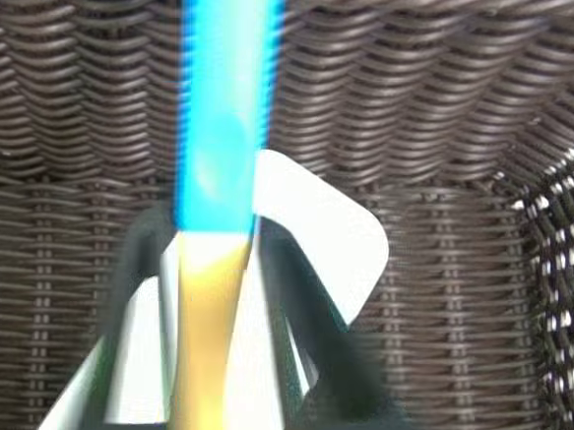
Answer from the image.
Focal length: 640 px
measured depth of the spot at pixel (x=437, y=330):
25.1 cm
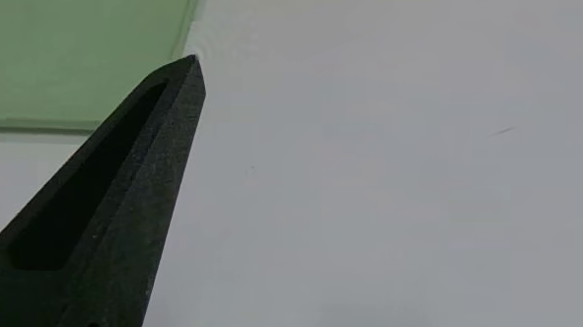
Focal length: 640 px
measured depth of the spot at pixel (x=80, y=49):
40.6 cm
